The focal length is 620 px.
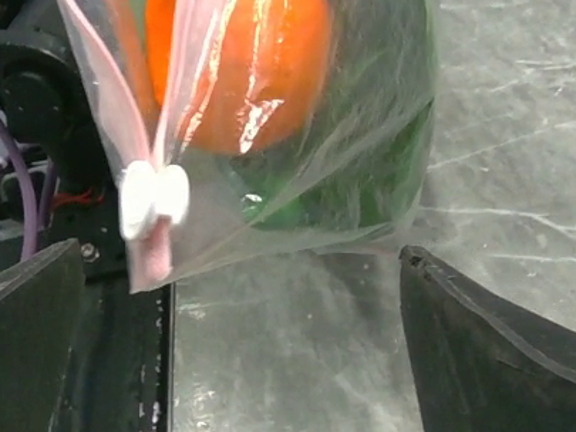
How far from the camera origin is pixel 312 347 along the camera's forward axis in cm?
34.3

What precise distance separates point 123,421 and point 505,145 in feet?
0.926

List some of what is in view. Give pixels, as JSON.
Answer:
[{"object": "slider", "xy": [154, 195]}]

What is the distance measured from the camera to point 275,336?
13.83 inches

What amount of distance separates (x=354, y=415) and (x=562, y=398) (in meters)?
0.258

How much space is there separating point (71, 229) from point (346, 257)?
0.612ft

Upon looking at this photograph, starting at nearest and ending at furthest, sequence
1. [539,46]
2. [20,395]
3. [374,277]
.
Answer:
1. [20,395]
2. [374,277]
3. [539,46]

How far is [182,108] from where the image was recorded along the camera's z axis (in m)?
0.120

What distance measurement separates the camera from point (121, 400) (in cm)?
34.6

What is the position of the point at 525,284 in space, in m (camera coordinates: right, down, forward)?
(0.127, 0.037, 0.339)

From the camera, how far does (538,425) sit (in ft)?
0.257

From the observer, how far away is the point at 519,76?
428 millimetres

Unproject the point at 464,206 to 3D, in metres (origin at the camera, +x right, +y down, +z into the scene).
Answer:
(0.105, -0.006, 0.375)

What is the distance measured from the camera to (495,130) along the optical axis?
1.325 feet

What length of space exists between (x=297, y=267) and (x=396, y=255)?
5.8 centimetres

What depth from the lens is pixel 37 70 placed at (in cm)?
33.2

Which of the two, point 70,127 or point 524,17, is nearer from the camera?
point 70,127

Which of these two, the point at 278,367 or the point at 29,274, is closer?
the point at 29,274
